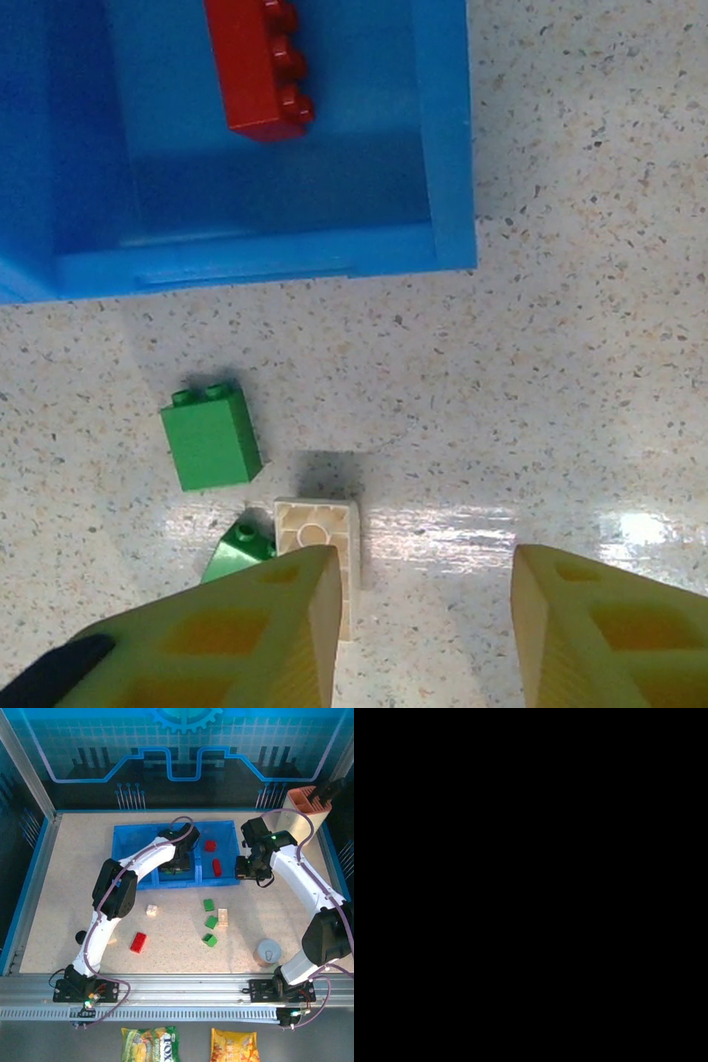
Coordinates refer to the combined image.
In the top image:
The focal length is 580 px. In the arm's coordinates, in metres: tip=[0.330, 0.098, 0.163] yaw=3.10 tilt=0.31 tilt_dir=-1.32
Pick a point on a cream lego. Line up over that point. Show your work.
Cream lego: pixel (318, 532)
Going straight down, the gripper lands at: (457, 384)
Error right in the picture: about -0.056 m
Error up in the picture: about -0.059 m
Picture right, in the arm's axes = (cos(yaw), sin(yaw)) = (cos(3.10), sin(3.10)) = (-0.999, 0.042)
Picture up, in the arm's axes = (-sin(yaw), cos(yaw)) = (-0.042, -0.999)
Move = error right * picture right + error up * picture up = -0.056 * (-0.999, 0.042) + (-0.059) * (-0.042, -0.999) = (0.058, 0.057) m
Target = tip + move = (0.330, 0.098) + (0.058, 0.057) = (0.388, 0.155) m
Distance to move = sqrt(0.058^2 + 0.057^2) = 0.081 m
Lined up already (within 0.02 m)? 0.081 >= 0.02, so no
